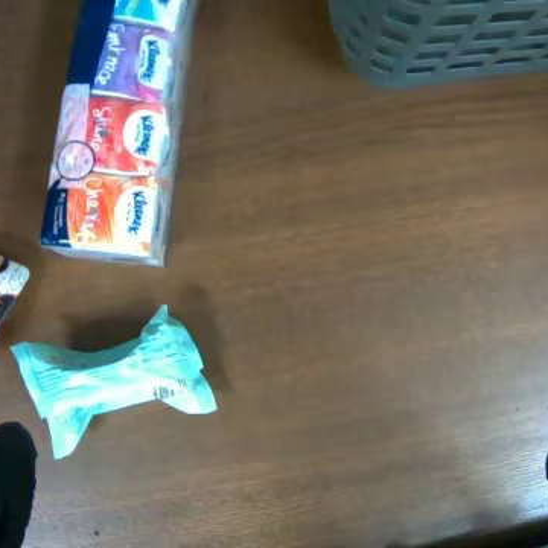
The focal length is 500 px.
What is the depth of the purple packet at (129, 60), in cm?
33.1
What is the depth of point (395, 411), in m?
0.38
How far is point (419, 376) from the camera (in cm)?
38.2
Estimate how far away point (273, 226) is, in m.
0.39
